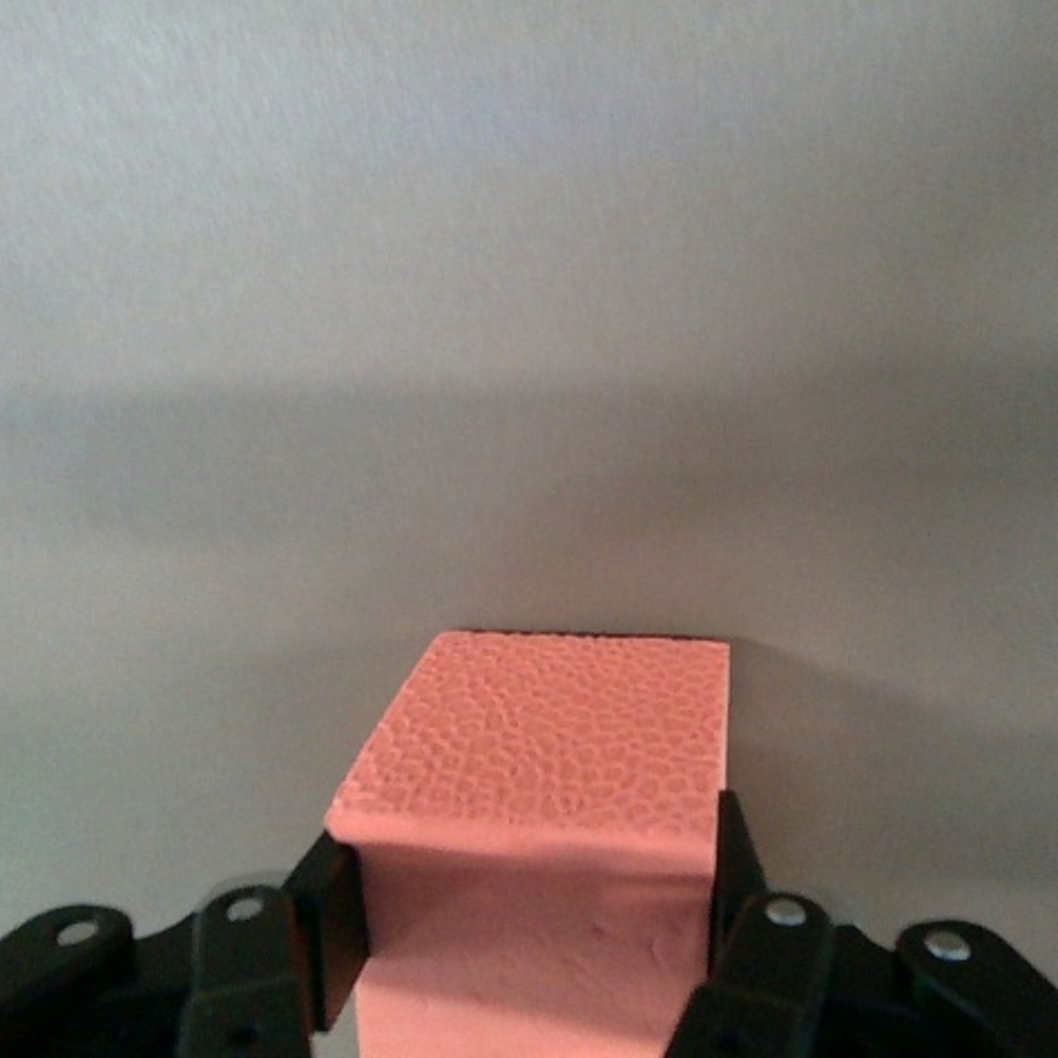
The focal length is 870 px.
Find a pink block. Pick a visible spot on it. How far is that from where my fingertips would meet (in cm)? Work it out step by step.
Where the fingertips would meet: pixel (544, 858), depth ≈ 16.4 cm
Pink block: pixel (525, 806), depth ≈ 12.5 cm
Forward = object depth - fingertip depth = 12.5 - 16.4 = -3.9 cm
Right of the fingertips ≈ 0.0 cm
Down from the fingertips ≈ -2.2 cm
Total distance = √(forward² + right² + down²) = √((-3.9)² + 0.0² + (-2.2)²) = 4.5 cm
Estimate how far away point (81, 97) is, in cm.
15.1
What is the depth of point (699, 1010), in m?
0.09
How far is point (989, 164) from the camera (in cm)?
13.7
